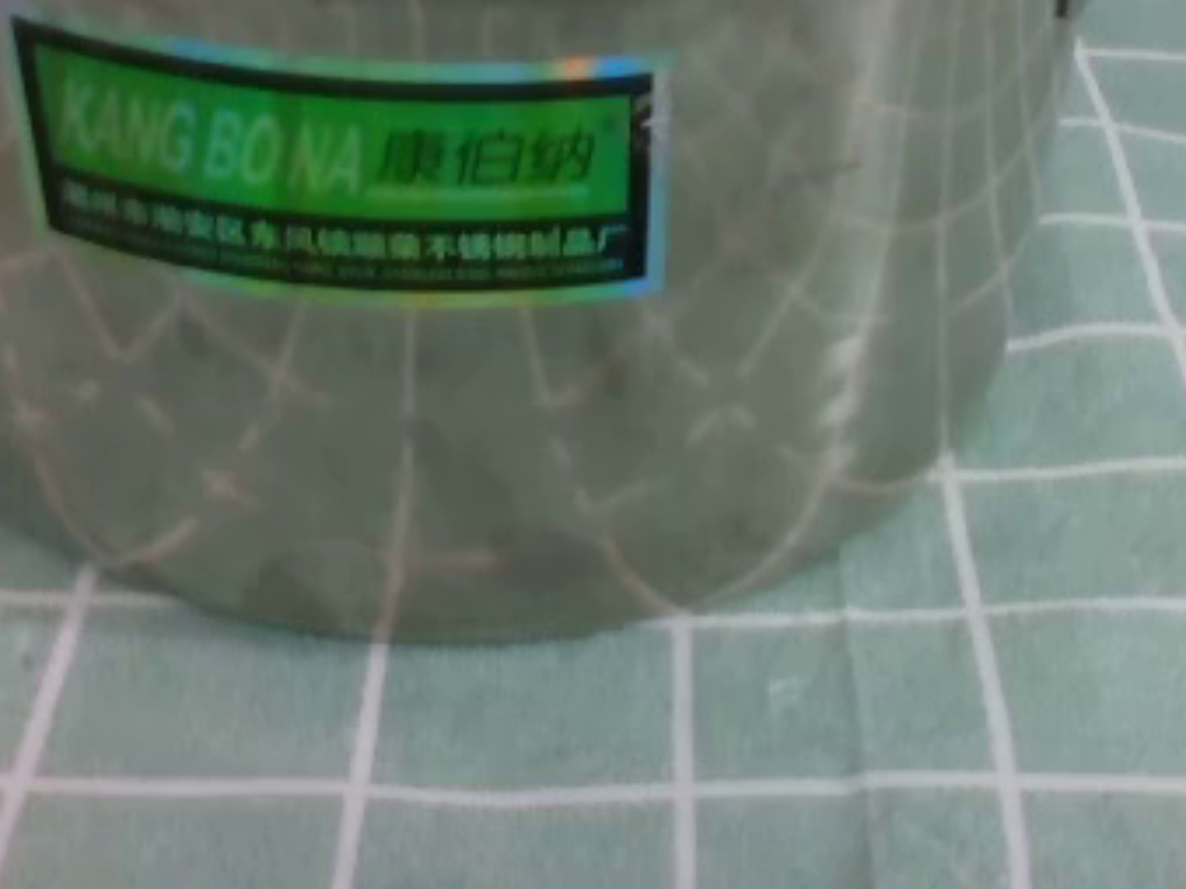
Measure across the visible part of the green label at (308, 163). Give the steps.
Real size ≈ 8.1 cm
Edges: (31, 143), (649, 189)
Size in the image = √((649 − 31)² + (189 − 143)²) = 620 px
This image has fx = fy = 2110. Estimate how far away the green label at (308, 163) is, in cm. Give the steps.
Distance from the camera = focal length × real size ÷ size in the image = 2110 × 8.1 ÷ 620 = 27.6 cm
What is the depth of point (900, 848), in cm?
31.3
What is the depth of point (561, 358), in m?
0.304
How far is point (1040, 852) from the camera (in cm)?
31.5
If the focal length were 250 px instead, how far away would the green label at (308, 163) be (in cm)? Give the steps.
Distance from the camera = focal length × real size ÷ size in the image = 250 × 8.1 ÷ 620 = 3.3 cm
